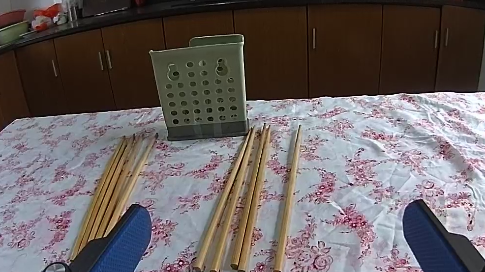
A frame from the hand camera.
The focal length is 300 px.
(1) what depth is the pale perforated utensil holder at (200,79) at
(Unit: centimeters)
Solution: about 41 cm
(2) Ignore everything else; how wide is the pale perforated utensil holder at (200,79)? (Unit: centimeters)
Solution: about 13 cm
